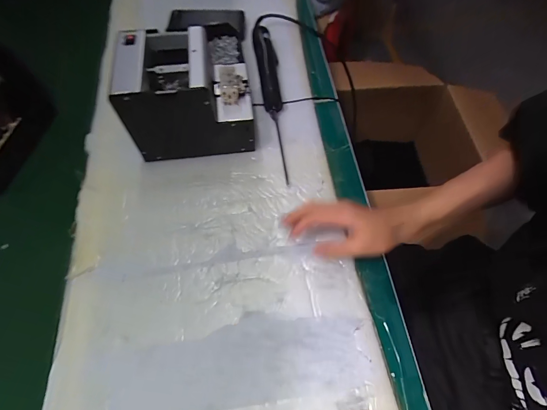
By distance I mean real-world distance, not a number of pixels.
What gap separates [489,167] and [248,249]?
333 millimetres

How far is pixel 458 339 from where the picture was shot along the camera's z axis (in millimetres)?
380

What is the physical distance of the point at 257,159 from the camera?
50.4cm

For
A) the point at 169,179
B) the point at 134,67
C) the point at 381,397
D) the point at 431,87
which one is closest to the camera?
the point at 381,397

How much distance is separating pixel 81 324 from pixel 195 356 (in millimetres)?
148

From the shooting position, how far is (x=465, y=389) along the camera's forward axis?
14.30 inches

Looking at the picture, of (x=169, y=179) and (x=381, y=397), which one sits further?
(x=169, y=179)

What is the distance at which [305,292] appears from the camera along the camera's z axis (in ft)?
1.333

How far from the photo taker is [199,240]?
0.440 m

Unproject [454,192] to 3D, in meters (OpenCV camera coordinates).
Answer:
(0.231, -0.016, 0.393)

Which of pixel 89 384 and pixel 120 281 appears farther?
pixel 120 281

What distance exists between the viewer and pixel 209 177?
1.598 feet

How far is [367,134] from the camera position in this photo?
1172 mm

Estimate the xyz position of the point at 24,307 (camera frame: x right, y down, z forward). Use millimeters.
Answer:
(-491, 201, 607)

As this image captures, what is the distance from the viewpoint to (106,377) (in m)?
0.358

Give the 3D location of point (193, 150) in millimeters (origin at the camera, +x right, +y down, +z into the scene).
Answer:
(-127, -86, 492)

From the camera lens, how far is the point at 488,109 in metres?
1.332

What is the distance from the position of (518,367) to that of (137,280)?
443mm

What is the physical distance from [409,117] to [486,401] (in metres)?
1.005

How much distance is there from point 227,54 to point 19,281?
0.589 metres

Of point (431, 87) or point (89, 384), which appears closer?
point (89, 384)

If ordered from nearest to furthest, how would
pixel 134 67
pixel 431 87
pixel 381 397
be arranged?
1. pixel 381 397
2. pixel 134 67
3. pixel 431 87

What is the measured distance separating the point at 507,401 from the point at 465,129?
1.177 m
